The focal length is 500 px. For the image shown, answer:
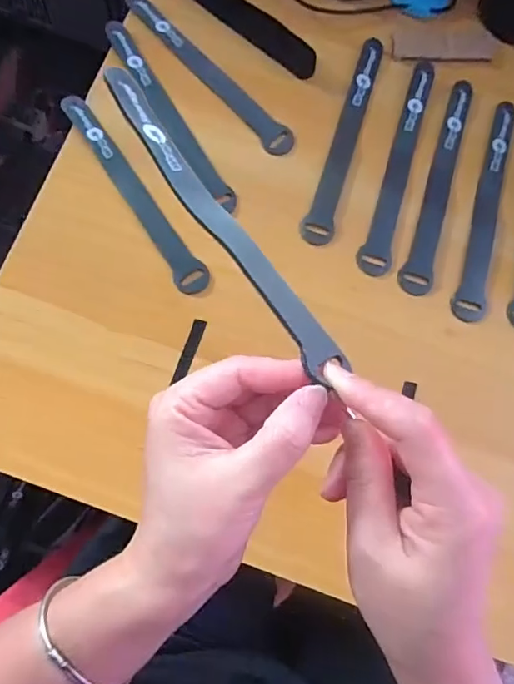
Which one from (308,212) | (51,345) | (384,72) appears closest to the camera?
(51,345)

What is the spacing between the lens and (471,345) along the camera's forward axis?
0.396 meters

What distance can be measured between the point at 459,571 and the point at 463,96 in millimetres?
418

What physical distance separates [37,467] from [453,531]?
0.880 ft

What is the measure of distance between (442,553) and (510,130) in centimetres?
40.3

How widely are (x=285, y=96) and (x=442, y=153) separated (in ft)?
0.475

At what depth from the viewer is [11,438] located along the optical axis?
1.115ft

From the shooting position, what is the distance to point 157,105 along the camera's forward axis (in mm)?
421

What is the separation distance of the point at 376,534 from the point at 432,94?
404 mm

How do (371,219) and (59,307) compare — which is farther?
(371,219)

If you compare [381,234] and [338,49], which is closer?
[381,234]

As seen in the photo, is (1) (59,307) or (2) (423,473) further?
(1) (59,307)

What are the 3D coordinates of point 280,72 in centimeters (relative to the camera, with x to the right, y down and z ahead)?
(2.0, -23.9, 44.9)

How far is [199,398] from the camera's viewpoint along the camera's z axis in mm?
214

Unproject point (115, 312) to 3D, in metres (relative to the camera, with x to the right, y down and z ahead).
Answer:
(-0.112, -0.023, 0.390)

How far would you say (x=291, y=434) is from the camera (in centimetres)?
19.7

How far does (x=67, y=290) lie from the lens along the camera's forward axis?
378 mm

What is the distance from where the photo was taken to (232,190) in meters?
0.409

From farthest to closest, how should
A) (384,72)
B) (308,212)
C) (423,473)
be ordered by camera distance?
(384,72) → (308,212) → (423,473)

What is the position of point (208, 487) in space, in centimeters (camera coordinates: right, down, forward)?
(-2.0, 5.9, 20.4)

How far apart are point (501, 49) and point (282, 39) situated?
210mm

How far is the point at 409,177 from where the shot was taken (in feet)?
1.425

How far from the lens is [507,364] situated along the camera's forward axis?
0.395 metres
